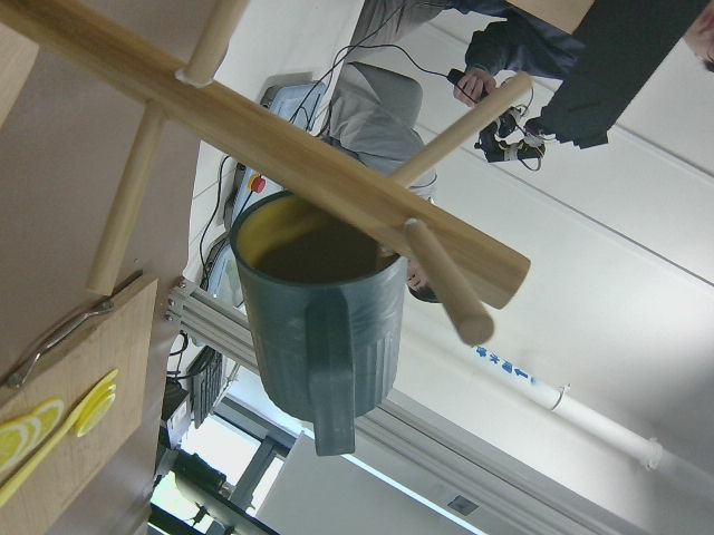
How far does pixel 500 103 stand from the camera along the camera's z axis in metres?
0.224

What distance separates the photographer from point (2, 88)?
280 mm

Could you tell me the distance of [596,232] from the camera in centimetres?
246.4

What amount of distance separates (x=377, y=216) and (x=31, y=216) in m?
0.291

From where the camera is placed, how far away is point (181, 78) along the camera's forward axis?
207 mm

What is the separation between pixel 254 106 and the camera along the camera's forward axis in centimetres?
21.0

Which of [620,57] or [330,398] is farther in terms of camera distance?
[620,57]

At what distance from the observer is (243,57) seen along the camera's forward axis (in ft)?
2.460

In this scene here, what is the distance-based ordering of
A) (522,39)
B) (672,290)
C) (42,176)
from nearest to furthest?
(42,176) < (522,39) < (672,290)

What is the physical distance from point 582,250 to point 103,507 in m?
2.303

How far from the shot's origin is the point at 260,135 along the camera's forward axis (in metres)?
0.205

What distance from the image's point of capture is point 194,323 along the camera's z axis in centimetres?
66.9

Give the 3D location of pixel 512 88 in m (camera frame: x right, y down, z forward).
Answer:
(0.067, -0.078, 0.223)

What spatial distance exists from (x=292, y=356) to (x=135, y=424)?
650 millimetres

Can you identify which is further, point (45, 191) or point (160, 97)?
point (45, 191)

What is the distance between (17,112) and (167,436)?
1.058m

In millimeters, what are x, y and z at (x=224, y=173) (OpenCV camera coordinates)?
(-230, -169, 901)

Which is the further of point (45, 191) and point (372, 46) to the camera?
point (372, 46)

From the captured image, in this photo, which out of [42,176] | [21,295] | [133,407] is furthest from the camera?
[133,407]

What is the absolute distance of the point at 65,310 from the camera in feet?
1.542

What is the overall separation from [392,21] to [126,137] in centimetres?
94.2

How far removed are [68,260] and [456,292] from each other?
15.70 inches

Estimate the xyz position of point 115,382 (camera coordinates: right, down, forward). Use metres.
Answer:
(-0.287, 0.133, 0.614)
